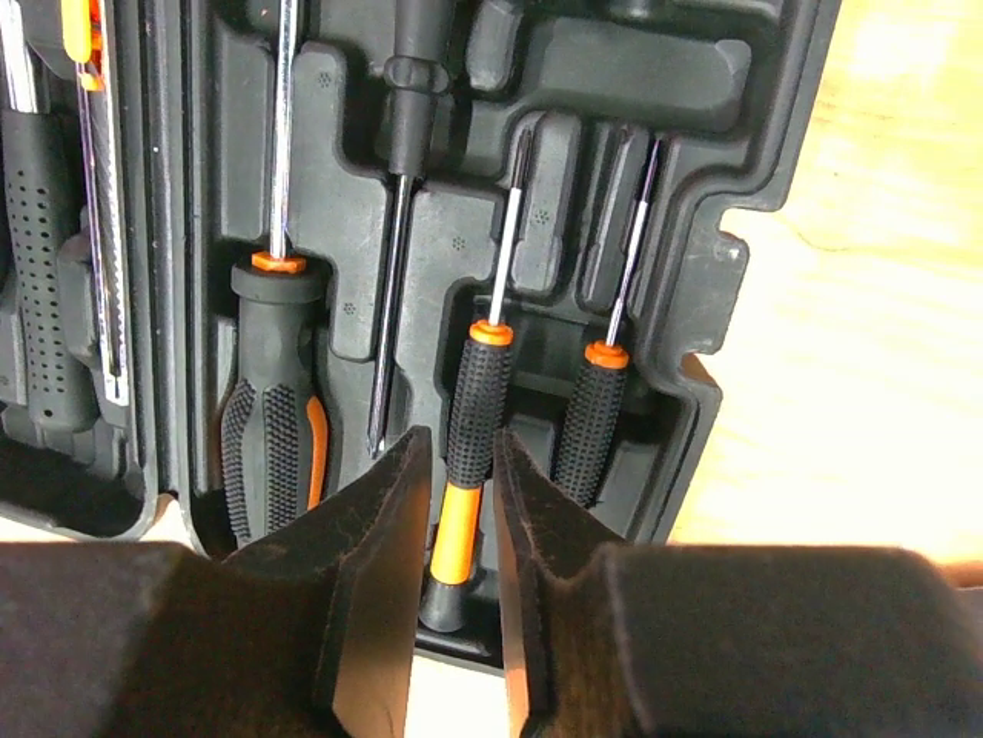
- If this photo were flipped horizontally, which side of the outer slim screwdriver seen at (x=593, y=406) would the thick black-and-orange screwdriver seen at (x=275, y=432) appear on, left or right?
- Right
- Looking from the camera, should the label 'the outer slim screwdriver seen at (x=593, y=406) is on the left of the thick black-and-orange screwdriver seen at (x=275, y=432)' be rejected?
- Yes
